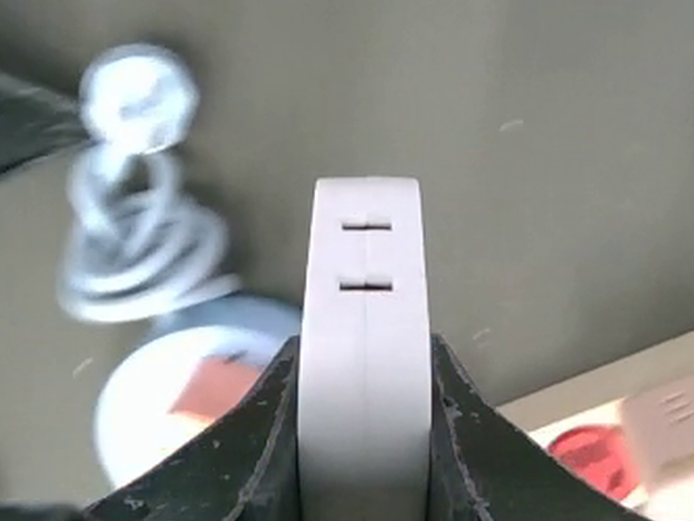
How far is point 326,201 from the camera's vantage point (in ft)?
0.41

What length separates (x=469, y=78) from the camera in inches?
11.57

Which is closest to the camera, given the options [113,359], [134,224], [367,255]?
[367,255]

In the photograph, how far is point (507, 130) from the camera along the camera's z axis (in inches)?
11.75

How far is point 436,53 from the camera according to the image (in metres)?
0.29

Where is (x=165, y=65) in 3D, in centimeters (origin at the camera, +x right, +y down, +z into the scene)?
(-6.2, -6.7, 28.2)

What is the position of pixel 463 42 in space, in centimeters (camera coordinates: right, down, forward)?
(4.2, -7.8, 29.0)

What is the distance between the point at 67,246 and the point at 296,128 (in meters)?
0.11

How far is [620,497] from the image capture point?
1.004 feet

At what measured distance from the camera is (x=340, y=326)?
0.10m

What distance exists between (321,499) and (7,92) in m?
0.23

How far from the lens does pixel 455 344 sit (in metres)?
0.33

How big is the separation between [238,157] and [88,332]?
0.10m

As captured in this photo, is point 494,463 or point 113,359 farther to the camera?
point 113,359

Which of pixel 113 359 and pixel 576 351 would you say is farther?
pixel 113 359

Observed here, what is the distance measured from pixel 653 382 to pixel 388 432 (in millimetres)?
225

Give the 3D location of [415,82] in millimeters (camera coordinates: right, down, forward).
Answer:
(25, -65, 297)

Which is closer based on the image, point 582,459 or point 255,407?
point 255,407

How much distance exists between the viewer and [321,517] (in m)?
0.10

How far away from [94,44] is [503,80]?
0.15 m

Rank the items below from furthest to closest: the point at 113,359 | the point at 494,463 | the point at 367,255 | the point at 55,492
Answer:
the point at 55,492, the point at 113,359, the point at 367,255, the point at 494,463

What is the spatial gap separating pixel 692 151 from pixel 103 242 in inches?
8.66

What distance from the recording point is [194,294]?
0.31m
